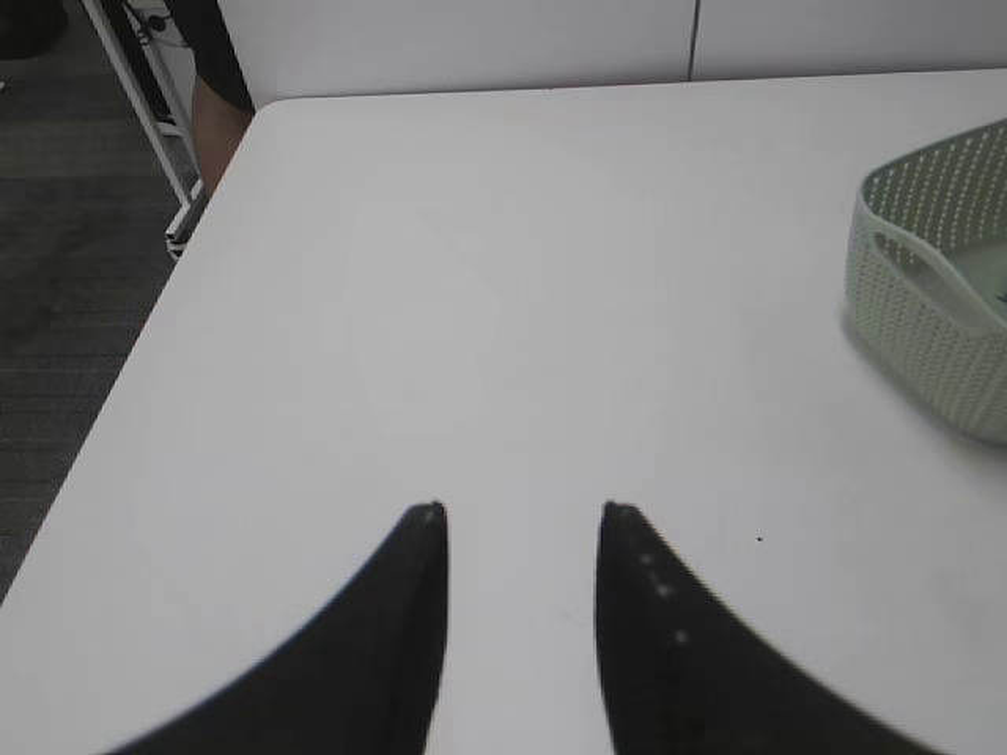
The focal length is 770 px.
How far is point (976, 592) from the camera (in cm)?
34.2
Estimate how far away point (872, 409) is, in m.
0.410
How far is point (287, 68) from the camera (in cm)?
66.7
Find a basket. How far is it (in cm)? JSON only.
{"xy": [929, 299], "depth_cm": 36.1}
